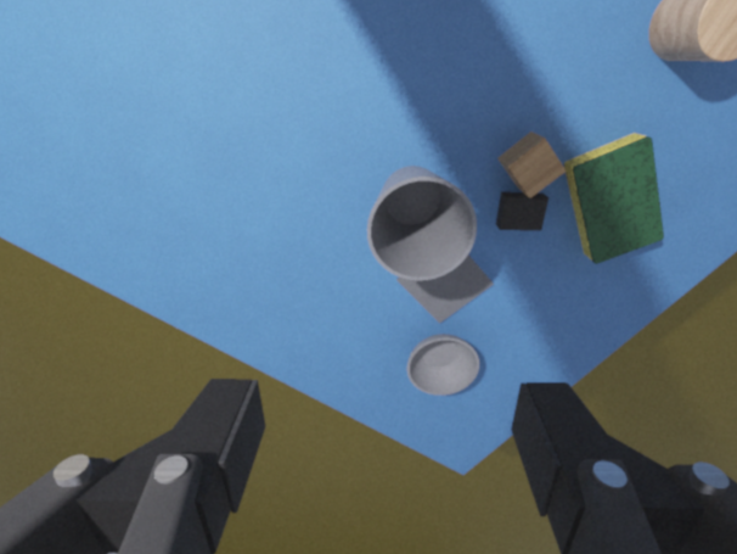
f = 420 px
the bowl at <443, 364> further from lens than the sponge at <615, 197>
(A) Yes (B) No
A

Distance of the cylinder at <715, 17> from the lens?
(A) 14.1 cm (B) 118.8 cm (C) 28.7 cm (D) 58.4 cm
C

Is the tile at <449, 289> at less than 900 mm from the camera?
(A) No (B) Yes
B

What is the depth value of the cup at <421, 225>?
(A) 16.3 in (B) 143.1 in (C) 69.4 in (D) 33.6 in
A

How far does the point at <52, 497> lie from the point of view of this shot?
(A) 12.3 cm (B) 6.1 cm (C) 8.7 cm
B

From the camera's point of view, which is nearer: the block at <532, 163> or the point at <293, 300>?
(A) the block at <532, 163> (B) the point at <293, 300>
A

